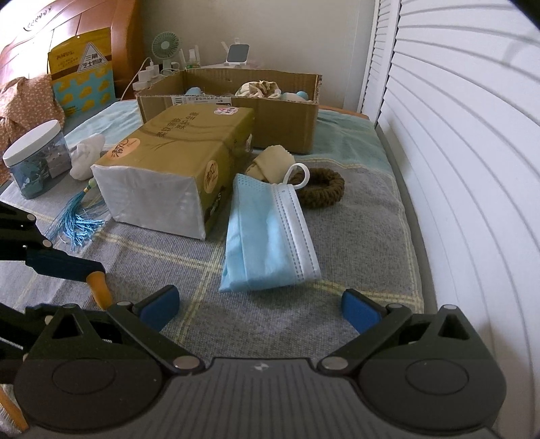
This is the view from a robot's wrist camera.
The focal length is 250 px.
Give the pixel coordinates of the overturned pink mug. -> Not in this picture.
What is the depth value of the beige cloth at (270, 165)? Use centimetres. -> 20.4 centimeters.
Point to the tissue pack. -> (176, 169)
How much distance separates the camera from the spot at pixel (226, 134)? Use centimetres. -> 18.2 centimeters.
Where in the image can you see an open cardboard box? -> (280, 111)
